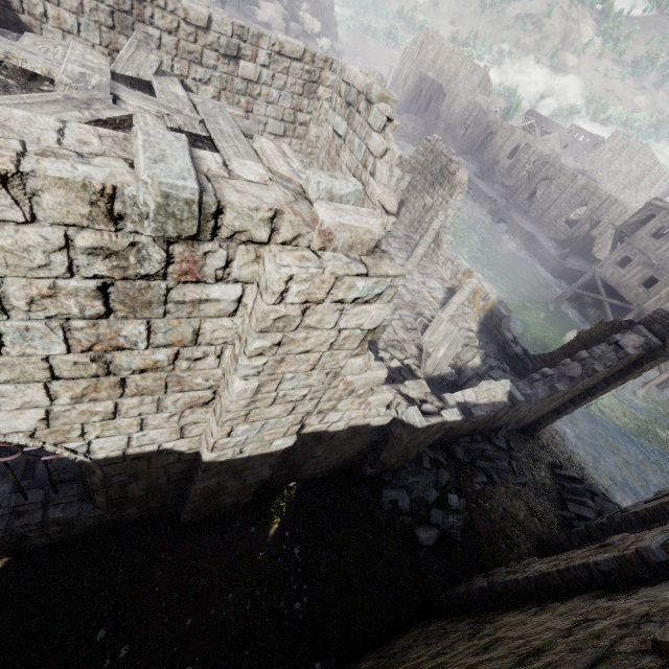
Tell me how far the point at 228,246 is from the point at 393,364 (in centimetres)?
948

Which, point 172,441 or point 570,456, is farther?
point 570,456

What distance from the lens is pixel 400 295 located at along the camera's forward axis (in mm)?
16125

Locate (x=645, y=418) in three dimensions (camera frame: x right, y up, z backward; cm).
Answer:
(2176, -589, -2341)

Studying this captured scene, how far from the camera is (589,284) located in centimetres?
3038

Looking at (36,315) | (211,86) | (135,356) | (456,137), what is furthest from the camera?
(456,137)

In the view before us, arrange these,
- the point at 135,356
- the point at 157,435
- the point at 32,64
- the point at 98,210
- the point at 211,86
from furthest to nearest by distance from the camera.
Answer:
the point at 211,86
the point at 32,64
the point at 157,435
the point at 135,356
the point at 98,210

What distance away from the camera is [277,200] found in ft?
8.27

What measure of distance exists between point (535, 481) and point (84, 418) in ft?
47.7

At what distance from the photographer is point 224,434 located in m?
4.32

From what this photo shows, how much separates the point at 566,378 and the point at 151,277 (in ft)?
41.5

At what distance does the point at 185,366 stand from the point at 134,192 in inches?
74.7

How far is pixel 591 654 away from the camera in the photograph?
3076 millimetres

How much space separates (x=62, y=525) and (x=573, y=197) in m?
51.7

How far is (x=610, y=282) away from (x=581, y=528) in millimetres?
25546

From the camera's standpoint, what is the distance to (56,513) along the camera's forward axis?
5.34 meters

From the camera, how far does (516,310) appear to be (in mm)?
28109

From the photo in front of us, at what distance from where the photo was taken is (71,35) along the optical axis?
7949 mm

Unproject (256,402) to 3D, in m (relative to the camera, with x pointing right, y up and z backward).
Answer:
(-0.93, -0.81, -3.98)

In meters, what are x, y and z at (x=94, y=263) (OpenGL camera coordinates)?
(-1.64, 0.48, -2.28)

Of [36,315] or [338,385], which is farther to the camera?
[338,385]

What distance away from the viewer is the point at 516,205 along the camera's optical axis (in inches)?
1790
